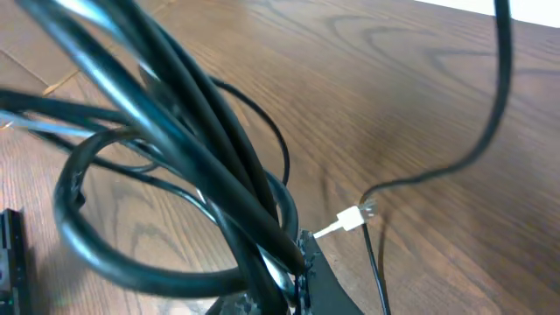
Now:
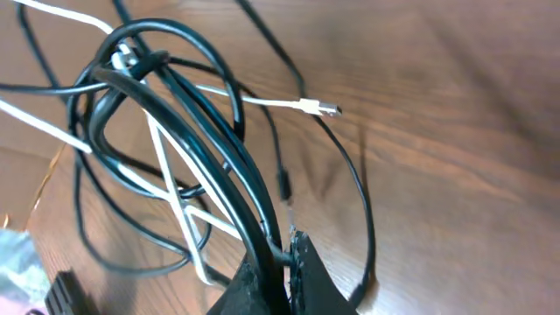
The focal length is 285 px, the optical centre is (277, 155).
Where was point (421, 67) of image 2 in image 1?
[474, 180]
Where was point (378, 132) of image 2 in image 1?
[411, 219]
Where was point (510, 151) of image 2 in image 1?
[542, 302]
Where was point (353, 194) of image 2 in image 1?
[369, 272]
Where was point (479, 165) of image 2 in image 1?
[505, 301]
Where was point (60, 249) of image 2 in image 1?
[18, 183]
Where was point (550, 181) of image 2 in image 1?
out of view
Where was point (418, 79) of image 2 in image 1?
[469, 189]
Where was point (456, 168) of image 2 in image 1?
[481, 293]
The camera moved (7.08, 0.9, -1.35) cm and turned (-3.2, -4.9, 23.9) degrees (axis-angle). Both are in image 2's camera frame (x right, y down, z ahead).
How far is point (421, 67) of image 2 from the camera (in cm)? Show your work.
Same point in image 1: (474, 180)
Lens distortion: small
Without the rotation = (474, 180) rotated by (3.2, 4.9, -23.9) degrees = (502, 73)
Parallax in x = 502 − 421 = 81 px
Pixels from centre = 502 − 277 = 225 px
Depth = (focal length × move right − pixels from centre × move ahead) ÷ parallax = (285 × 7.08 − 225 × (-1.35)) ÷ 81 = (2017.8 − (-303.75)) ÷ 81 = 2321.55 ÷ 81 = 28.7 cm
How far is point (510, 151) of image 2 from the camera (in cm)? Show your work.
Same point in image 1: (542, 302)
Lens distortion: small
Without the rotation = (542, 302) rotated by (3.2, 4.9, -23.9) degrees = (624, 163)
Parallax in x = 624 − 510 = 114 px
Pixels from centre = 624 − 277 = 347 px
Depth = (focal length × move right − pixels from centre × move ahead) ÷ parallax = (285 × 7.08 − 347 × (-1.35)) ÷ 114 = (2017.8 − (-468.45)) ÷ 114 = 2486.25 ÷ 114 = 21.8 cm
